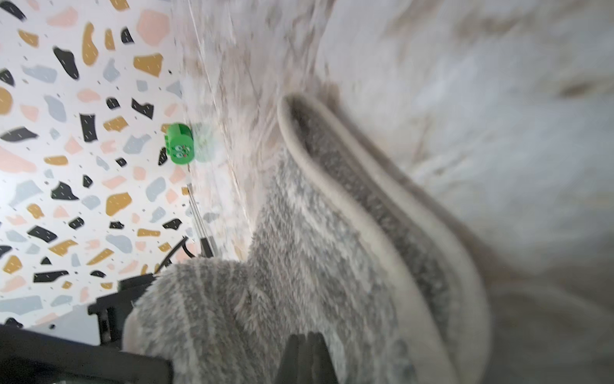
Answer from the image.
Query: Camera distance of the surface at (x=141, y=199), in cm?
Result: The depth is 61.0 centimeters.
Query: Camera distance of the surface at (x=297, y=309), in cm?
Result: The depth is 13.0 centimeters.
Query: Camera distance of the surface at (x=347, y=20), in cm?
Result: The depth is 8.7 centimeters.
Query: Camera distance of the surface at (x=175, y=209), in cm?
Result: The depth is 65.6 centimeters.
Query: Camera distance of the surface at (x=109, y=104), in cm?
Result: The depth is 51.9 centimeters.
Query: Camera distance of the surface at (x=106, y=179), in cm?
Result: The depth is 56.3 centimeters.
